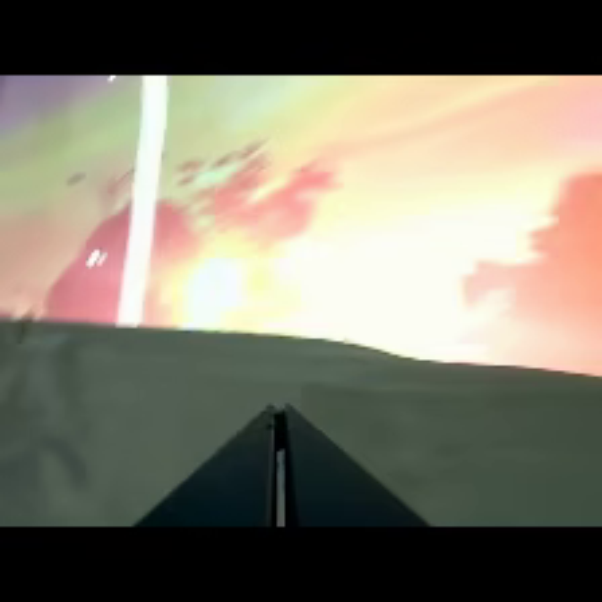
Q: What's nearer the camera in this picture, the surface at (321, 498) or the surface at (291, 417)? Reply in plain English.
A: Weighing the surface at (321, 498) against the surface at (291, 417) for camera distance, the nearer is the surface at (321, 498).
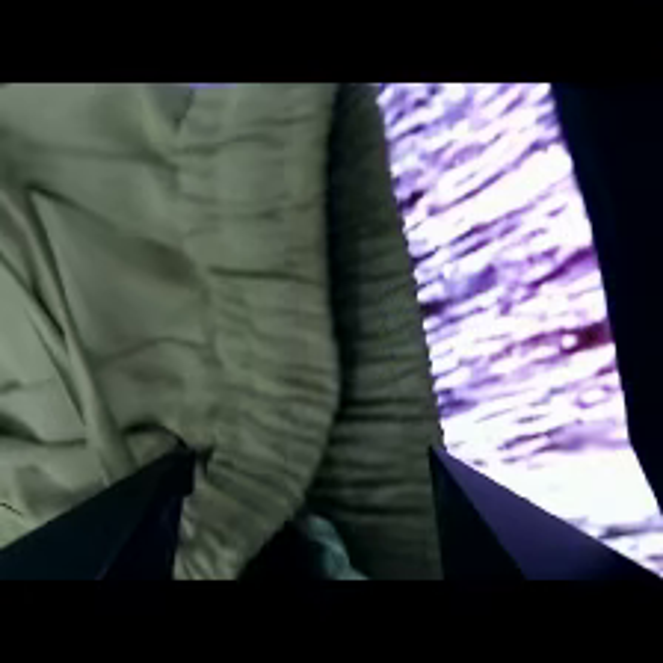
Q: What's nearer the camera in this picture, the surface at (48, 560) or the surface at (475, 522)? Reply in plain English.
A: Weighing the surface at (48, 560) against the surface at (475, 522) for camera distance, the nearer is the surface at (48, 560).
